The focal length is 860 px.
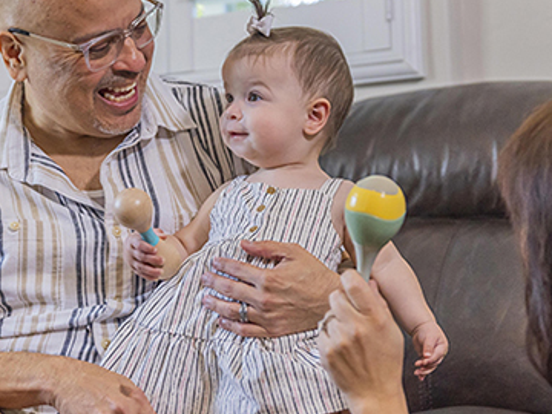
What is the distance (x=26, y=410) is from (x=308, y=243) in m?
0.51

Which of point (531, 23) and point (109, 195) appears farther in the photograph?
point (531, 23)

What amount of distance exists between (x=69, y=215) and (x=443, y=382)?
84 centimetres

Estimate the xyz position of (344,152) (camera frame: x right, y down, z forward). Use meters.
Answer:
(0.17, -0.13, 2.11)

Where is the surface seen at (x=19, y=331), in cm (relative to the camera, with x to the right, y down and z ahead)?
(-41, 20, 137)

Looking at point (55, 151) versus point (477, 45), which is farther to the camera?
point (477, 45)

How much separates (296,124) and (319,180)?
0.10 m

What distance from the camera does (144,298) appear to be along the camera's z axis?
1407 mm

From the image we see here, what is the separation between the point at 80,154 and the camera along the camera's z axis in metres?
1.51

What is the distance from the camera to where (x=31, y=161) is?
144cm

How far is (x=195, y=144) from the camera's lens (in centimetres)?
154

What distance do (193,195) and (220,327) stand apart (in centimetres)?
35

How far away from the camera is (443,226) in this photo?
78.7 inches

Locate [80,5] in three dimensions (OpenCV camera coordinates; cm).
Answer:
(-32, -33, 141)

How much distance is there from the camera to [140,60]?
4.72 feet

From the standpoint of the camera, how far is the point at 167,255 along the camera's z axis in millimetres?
1273

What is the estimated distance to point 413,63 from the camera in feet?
7.72

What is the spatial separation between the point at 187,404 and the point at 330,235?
1.10ft

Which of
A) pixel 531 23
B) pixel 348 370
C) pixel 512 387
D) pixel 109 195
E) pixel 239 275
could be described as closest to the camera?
pixel 348 370

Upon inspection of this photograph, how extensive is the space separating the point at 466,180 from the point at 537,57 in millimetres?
526

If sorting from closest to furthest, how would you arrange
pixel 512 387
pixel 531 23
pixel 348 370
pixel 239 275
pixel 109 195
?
pixel 348 370 → pixel 239 275 → pixel 109 195 → pixel 512 387 → pixel 531 23

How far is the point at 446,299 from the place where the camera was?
6.14 feet
